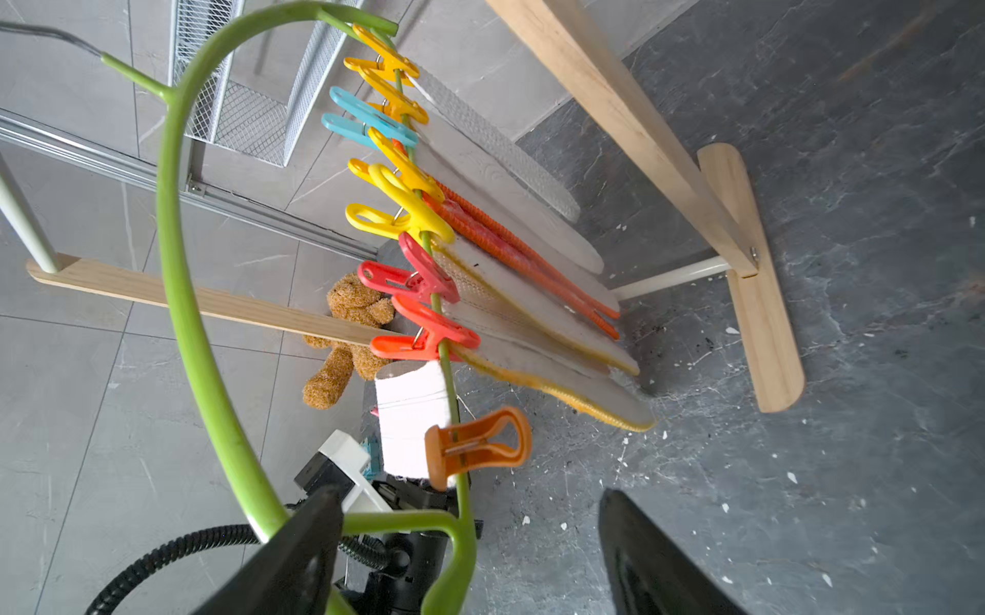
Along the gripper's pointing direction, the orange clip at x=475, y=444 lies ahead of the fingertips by 4.7 cm.
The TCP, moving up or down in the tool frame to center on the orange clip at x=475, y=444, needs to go 2.8 cm down.
